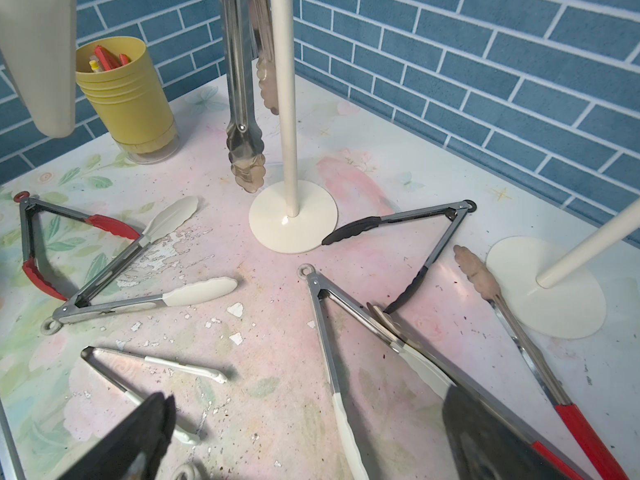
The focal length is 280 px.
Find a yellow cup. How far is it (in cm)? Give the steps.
Location: (125, 95)
Edges: (97, 112), (161, 86)
Size in pixels = √((161 − 97)² + (112 − 86)²) = 69 px
Real size ≈ 10.6 cm
Depth = focal length × real size / size in pixels = 280 × 10.6 / 69 = 43.0 cm
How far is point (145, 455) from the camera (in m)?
0.081
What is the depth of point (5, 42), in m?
0.147
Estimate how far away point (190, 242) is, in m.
0.426
